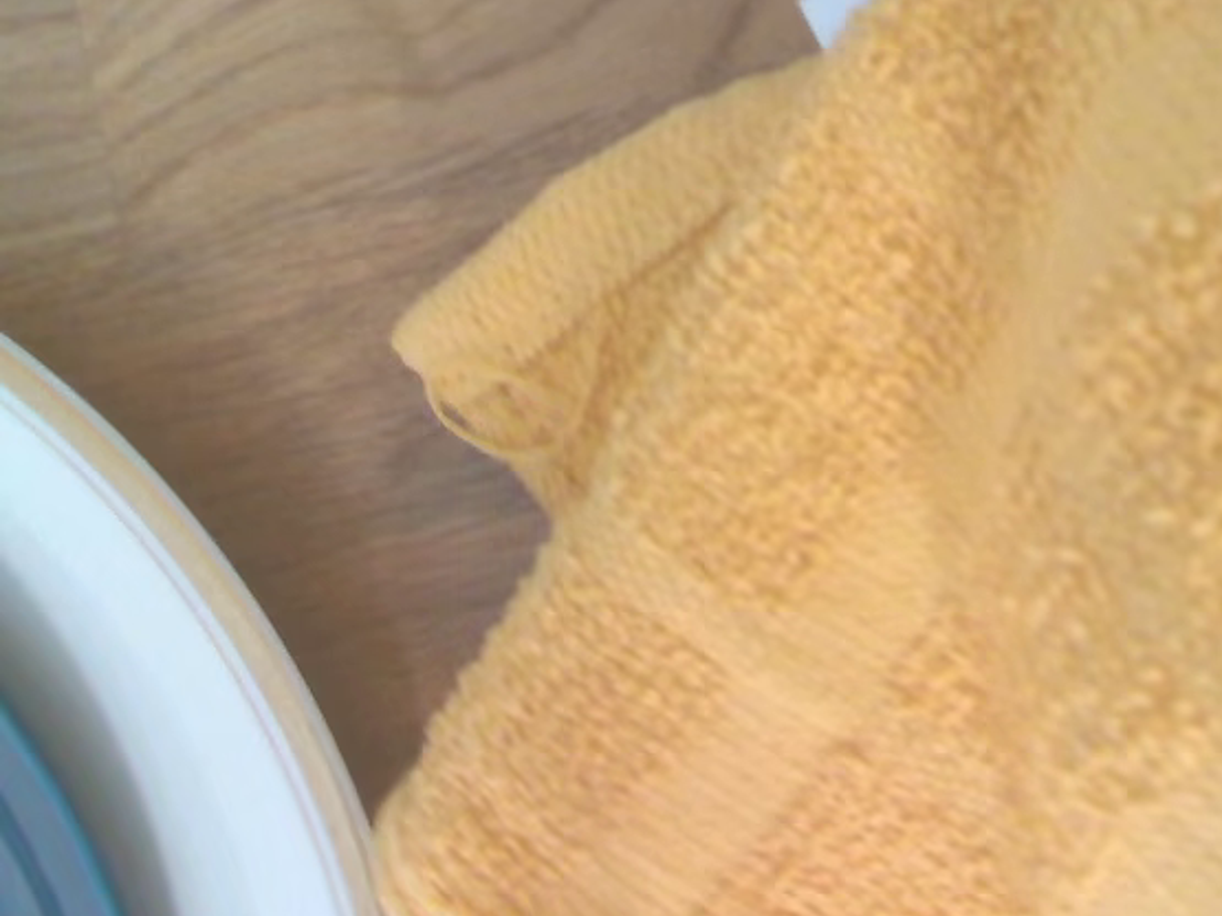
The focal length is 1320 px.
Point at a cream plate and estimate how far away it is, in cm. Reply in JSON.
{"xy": [159, 694], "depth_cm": 16.6}
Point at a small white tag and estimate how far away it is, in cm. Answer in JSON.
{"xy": [820, 1], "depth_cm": 17.5}
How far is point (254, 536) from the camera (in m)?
0.189
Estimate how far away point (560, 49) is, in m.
0.180
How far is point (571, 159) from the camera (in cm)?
18.1
